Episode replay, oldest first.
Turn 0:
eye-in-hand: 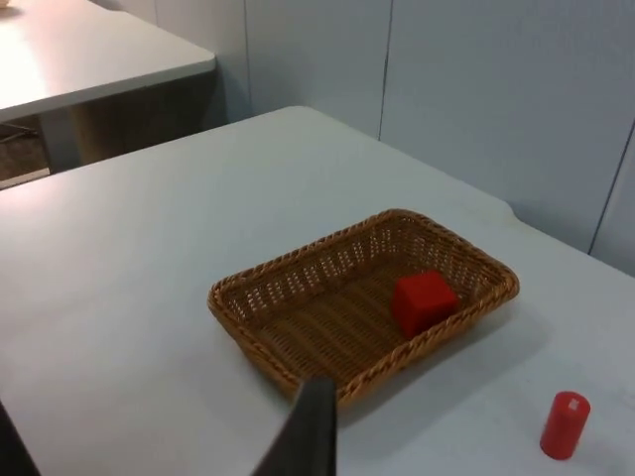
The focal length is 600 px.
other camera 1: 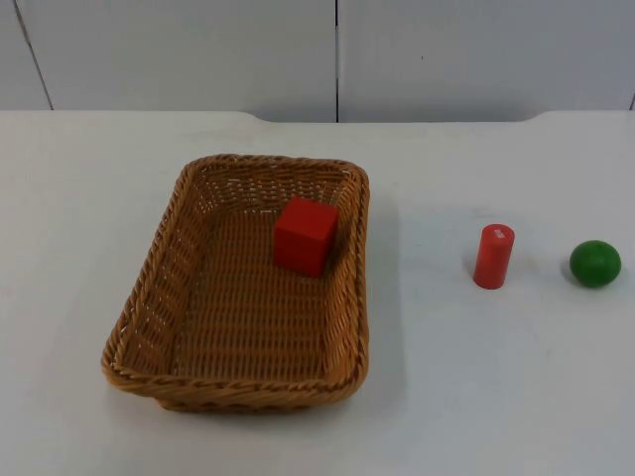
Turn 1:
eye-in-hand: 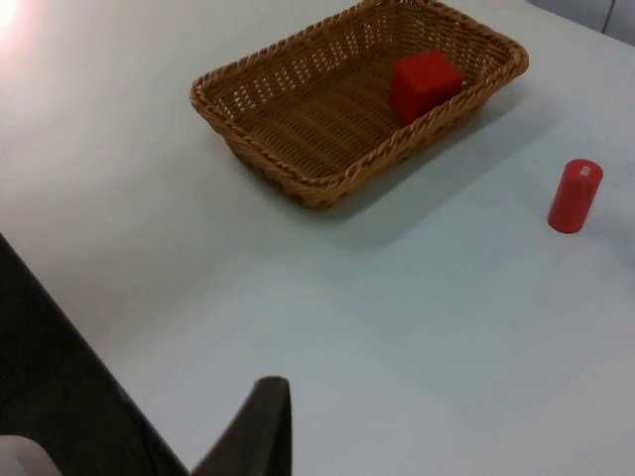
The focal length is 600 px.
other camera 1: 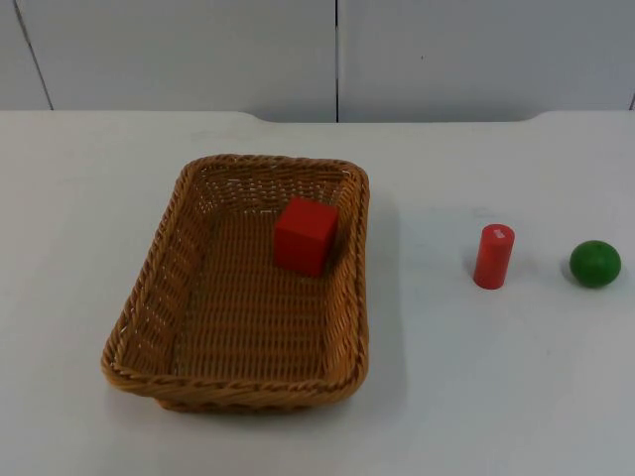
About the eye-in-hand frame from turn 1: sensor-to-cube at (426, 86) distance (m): 0.558
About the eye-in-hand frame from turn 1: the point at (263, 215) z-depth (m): 0.540
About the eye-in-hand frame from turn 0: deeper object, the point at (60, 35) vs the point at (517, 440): point at (60, 35)
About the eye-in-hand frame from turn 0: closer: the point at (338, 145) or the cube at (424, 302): cube at (424, 302)
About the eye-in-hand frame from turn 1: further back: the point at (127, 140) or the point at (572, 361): point at (127, 140)
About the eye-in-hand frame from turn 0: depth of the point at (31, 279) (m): 0.716
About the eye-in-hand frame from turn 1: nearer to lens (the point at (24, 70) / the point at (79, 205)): point at (79, 205)
